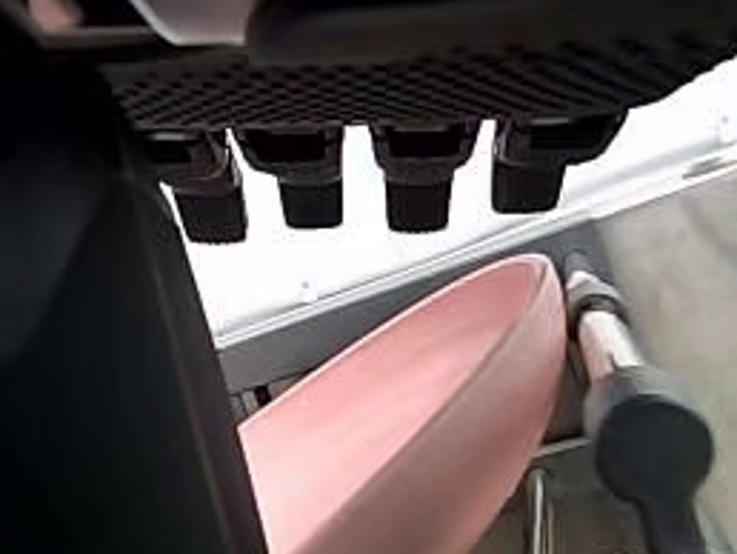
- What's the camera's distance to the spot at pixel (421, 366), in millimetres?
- Around 261 mm
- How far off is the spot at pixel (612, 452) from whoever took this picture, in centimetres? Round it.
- Around 13 cm
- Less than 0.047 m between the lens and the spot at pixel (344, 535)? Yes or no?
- No
